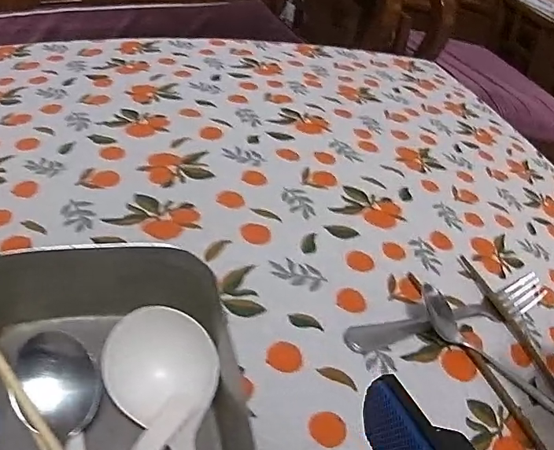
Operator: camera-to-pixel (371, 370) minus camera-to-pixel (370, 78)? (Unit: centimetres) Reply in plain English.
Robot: Approximately -36.5 centimetres.
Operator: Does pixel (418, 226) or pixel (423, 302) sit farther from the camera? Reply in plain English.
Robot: My answer is pixel (418, 226).
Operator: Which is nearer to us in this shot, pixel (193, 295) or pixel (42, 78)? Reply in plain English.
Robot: Pretty sure it's pixel (193, 295).
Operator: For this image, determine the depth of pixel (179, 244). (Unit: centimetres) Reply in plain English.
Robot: Approximately 31.6 centimetres.
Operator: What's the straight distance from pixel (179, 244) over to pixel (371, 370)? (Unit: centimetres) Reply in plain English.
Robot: Looks like 14.8 centimetres.
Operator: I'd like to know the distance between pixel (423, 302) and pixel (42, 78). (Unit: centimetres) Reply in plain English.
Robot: It's about 44.5 centimetres.
